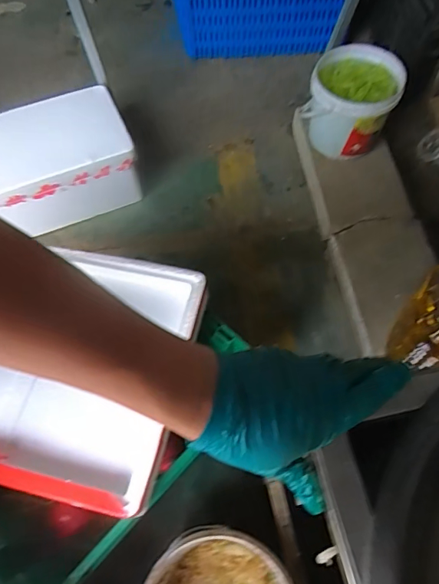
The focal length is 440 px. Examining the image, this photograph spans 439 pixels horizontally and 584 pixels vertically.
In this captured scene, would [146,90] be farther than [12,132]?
Yes

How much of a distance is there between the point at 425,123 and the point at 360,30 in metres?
0.408

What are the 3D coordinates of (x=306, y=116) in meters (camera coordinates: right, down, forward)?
(0.227, -0.459, 1.147)

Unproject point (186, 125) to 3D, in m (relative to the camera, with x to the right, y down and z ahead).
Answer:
(-0.106, -0.531, 1.401)

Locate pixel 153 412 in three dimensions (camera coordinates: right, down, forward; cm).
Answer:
(-4.1, 7.5, 27.3)

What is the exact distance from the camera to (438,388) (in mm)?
319

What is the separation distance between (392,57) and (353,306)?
58.8cm

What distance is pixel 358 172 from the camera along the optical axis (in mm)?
1157

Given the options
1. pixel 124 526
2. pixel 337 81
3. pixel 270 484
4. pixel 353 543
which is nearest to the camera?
pixel 353 543

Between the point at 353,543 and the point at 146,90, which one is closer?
the point at 353,543

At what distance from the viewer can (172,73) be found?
150.7 cm

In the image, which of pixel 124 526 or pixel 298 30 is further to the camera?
pixel 298 30

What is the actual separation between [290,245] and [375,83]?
442 mm

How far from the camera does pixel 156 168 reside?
1.421 metres

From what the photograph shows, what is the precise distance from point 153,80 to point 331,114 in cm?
73.2

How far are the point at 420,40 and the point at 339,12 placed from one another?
0.257 m

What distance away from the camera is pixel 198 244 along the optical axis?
1290mm

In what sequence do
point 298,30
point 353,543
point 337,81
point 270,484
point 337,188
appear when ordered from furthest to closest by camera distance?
point 298,30 > point 337,188 > point 337,81 > point 270,484 > point 353,543

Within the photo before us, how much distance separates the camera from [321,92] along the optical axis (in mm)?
1039

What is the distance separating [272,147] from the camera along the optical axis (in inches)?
52.62

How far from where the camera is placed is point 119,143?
1.318 meters

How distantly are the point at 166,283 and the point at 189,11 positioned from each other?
0.923 meters

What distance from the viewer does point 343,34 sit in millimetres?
1201
